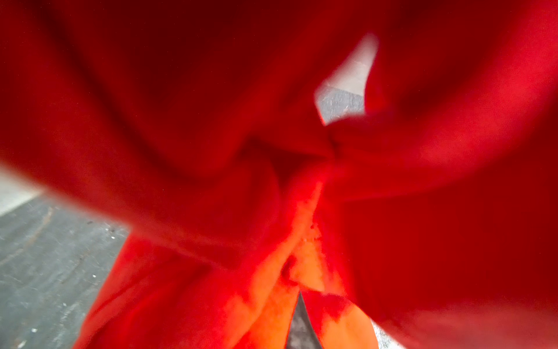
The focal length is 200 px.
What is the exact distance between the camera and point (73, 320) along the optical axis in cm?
26.6

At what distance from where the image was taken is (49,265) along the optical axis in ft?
1.03

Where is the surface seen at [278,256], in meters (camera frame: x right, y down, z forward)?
(0.000, 0.036, 0.084)

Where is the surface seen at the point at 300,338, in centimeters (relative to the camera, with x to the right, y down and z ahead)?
(0.6, 4.5, 5.5)

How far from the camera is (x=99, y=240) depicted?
1.121 feet

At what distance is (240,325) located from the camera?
7.9 centimetres

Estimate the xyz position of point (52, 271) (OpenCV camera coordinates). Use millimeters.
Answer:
(-356, 155, 308)

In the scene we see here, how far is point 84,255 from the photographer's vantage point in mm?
325

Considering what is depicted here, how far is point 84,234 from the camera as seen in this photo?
349 mm

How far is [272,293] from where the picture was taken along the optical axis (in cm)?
7.2

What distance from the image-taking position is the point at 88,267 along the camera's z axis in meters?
0.31

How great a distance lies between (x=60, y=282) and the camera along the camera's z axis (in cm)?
29.7
